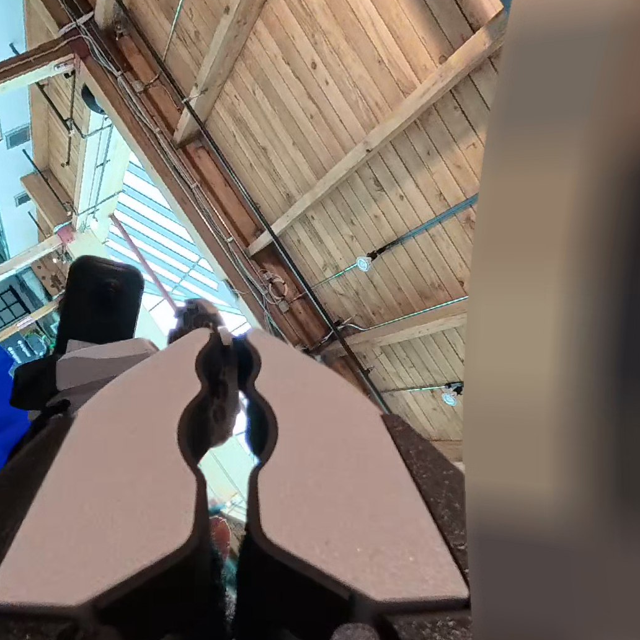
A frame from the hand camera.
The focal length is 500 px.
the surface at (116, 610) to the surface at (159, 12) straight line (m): 5.22
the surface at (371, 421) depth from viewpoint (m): 0.10
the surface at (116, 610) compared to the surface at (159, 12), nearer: surface at (116, 610)
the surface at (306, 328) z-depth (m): 4.95
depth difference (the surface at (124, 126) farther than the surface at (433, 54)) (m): 1.57
